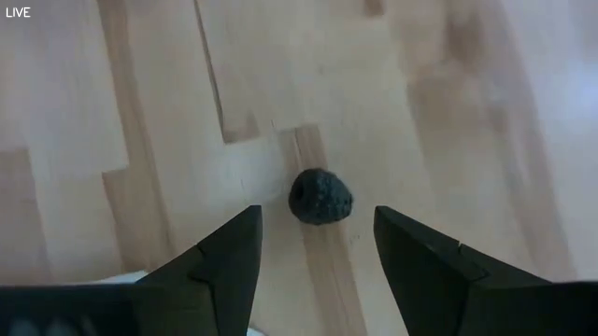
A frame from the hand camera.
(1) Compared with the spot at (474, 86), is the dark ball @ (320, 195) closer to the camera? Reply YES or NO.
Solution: YES
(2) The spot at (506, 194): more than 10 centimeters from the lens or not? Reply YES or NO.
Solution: YES
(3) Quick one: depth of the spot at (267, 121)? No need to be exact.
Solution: From the look of it, the spot at (267, 121) is 14 centimeters from the camera.
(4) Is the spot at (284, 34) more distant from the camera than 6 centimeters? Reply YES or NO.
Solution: YES
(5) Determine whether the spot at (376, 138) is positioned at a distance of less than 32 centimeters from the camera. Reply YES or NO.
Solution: YES
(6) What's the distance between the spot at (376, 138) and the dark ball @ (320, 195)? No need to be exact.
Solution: A string stretched from the spot at (376, 138) to the dark ball @ (320, 195) would measure 4 centimeters.
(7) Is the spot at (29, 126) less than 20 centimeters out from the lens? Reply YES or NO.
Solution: YES
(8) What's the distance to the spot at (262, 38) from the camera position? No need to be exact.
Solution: Along the camera's viewing axis, the spot at (262, 38) is 14 centimeters out.
